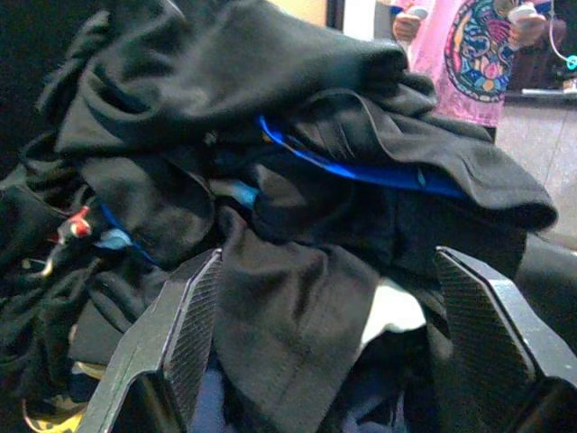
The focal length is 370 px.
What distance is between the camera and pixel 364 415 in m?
0.170

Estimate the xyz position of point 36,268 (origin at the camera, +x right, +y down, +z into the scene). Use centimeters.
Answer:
(-16.0, 3.6, 22.7)

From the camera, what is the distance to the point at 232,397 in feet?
0.534

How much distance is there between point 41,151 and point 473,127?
0.281 m

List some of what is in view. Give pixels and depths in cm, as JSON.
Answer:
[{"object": "black garment", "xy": [288, 325], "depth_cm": 14.7}]

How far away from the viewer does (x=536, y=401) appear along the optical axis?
0.065 meters

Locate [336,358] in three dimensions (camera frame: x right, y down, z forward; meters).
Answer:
(0.019, 0.058, 0.143)

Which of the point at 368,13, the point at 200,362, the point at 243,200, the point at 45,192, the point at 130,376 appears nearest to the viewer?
the point at 130,376

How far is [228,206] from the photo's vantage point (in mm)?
186

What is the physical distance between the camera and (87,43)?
0.687ft

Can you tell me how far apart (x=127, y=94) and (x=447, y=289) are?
0.153 m

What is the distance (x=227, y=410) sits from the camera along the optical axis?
162 mm

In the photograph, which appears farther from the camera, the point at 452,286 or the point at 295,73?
the point at 295,73

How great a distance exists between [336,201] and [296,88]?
56 millimetres

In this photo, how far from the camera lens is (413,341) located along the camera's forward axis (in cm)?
15.7

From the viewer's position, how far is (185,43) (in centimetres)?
17.5

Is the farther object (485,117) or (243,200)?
(485,117)

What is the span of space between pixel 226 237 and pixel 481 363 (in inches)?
4.70
